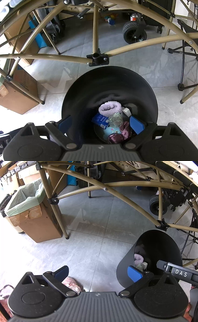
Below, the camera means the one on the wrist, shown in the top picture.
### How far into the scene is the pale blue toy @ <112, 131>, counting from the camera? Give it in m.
0.379m.

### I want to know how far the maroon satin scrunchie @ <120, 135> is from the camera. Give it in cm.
34.1cm.

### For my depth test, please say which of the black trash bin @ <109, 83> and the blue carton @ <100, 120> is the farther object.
The blue carton.

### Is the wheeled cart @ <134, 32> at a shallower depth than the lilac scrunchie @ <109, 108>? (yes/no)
No.

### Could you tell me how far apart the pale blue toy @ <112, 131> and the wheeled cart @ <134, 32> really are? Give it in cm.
62.0cm.

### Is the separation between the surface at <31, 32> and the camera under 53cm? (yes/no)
No.

